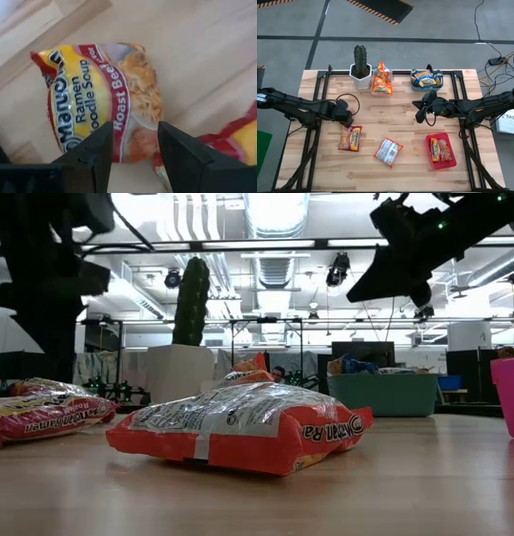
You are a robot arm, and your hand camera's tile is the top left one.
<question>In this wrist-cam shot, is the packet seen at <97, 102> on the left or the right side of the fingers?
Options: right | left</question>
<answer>left</answer>
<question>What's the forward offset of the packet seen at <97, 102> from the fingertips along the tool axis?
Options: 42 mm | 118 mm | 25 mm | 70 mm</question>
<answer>42 mm</answer>
